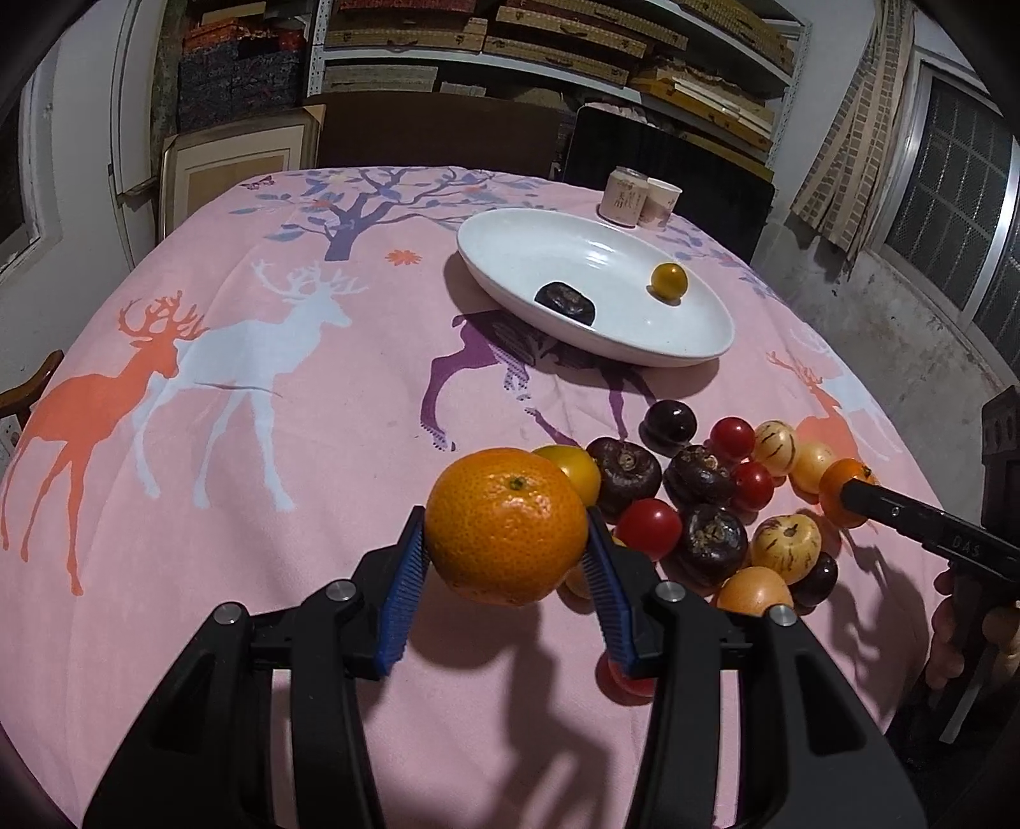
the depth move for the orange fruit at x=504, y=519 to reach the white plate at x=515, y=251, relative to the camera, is farther
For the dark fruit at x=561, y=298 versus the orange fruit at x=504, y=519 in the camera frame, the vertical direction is up.
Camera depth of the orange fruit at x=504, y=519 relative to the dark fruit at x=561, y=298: closer.
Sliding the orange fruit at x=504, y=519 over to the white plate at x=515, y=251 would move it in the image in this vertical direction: up.
